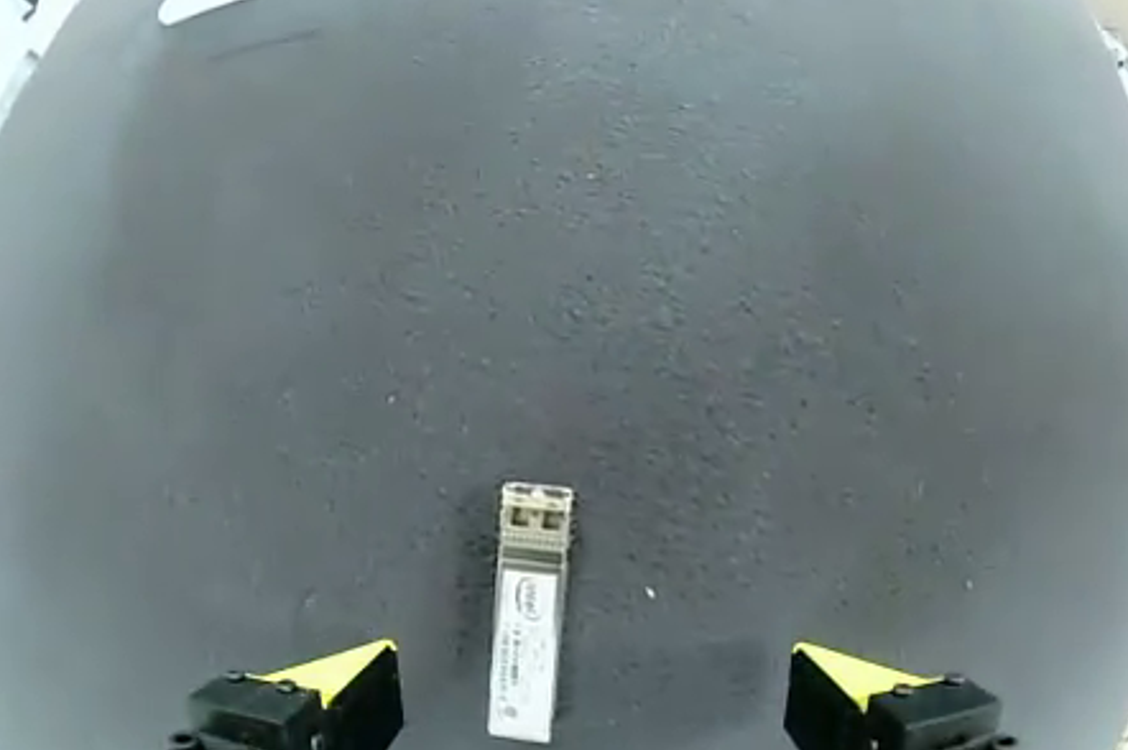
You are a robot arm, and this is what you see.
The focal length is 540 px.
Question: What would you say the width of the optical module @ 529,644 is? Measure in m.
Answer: 0.014 meters

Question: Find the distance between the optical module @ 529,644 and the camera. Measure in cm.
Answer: 10.4 centimeters

